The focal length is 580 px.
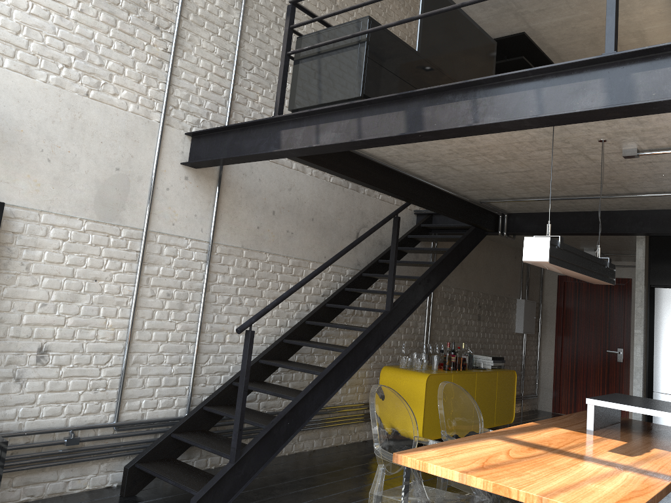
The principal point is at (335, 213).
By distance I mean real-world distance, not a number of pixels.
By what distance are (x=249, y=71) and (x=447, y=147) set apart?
189cm

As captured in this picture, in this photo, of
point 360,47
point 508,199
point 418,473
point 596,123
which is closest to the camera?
point 418,473

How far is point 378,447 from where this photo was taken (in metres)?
2.83

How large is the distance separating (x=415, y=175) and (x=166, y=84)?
2064 mm

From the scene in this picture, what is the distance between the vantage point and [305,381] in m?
5.31

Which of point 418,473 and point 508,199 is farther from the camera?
point 508,199

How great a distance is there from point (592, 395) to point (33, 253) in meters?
8.46

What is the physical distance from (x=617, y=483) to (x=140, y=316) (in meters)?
3.05

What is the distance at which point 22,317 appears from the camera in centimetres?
346

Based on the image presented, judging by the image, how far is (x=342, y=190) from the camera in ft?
18.9

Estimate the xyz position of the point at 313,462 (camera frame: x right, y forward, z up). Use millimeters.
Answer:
(-187, 4951, -2126)

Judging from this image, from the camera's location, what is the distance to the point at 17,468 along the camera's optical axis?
3381mm

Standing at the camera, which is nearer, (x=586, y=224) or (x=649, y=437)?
(x=649, y=437)

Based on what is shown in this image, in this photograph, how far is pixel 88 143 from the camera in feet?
12.4

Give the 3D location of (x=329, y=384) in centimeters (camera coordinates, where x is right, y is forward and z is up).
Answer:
(-4, 417, -122)

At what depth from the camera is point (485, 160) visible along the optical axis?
13.7ft

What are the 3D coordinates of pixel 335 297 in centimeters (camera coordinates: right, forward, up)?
(0, 532, -77)

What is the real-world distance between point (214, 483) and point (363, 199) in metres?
3.32

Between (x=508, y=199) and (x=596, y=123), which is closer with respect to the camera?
(x=596, y=123)

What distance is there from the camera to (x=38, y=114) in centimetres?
355

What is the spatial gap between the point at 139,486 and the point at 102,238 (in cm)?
164

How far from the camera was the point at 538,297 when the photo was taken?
9.61m

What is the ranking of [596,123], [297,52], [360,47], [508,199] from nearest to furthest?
[596,123]
[360,47]
[297,52]
[508,199]
